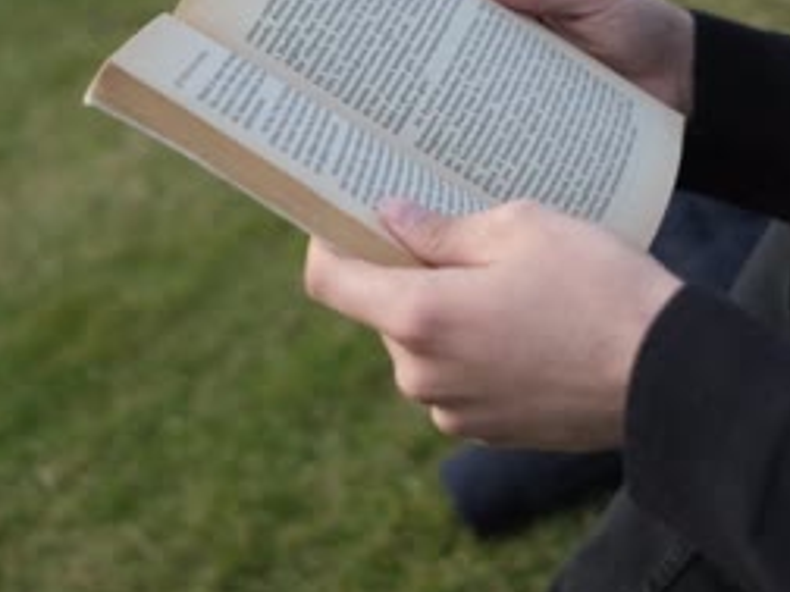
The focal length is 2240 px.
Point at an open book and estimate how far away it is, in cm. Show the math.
Position in the image: (380, 83)
Opposite edges: (155, 20), (675, 170)
Span in the image = sqrt((675 - 155)^2 + (170 - 20)^2) = 541 px
True span: about 18.5 cm
Distance = focal length * true span / span in the image = 2240 * 18.5 / 541 = 76.6 cm
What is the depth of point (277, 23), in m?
0.765
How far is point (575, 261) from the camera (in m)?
0.683
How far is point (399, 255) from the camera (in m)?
0.704
